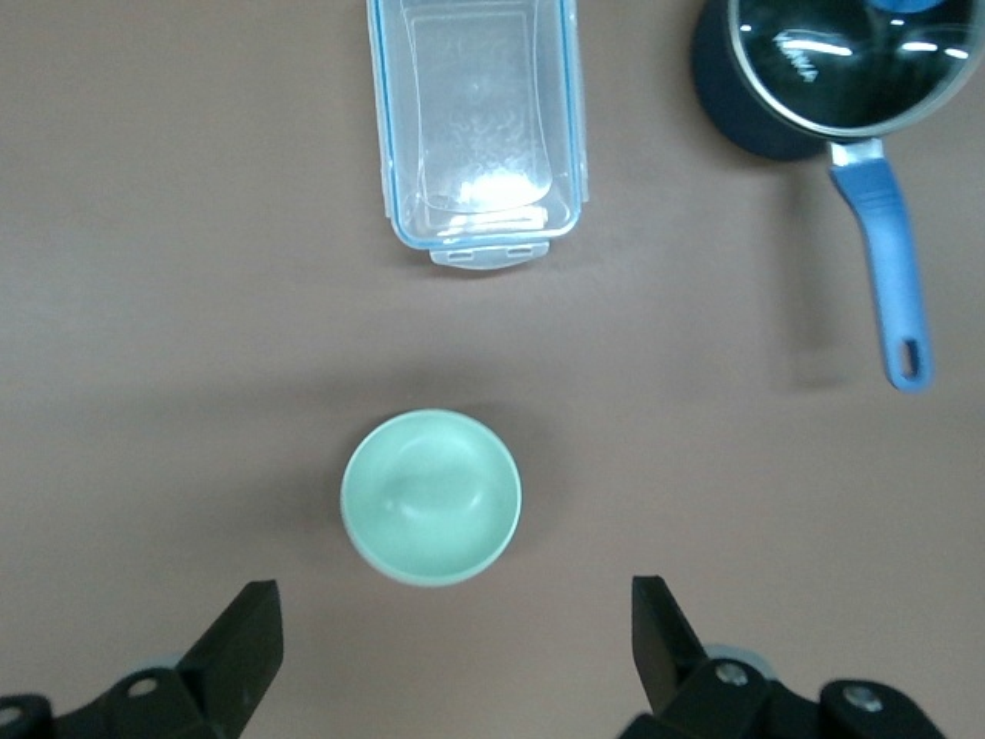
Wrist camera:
How far in the gripper's pointing direction does the green bowl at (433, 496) lie beyond the fingertips? [inches] Use a full sentence.
The forward offset of the green bowl from the gripper's fingertips along the approach axis is 12.2 inches.
Side offset from my fingertips to the green bowl? [inches] Use a full sentence.
The sideways correction needed to align the end effector with the green bowl is 1.5 inches to the left.
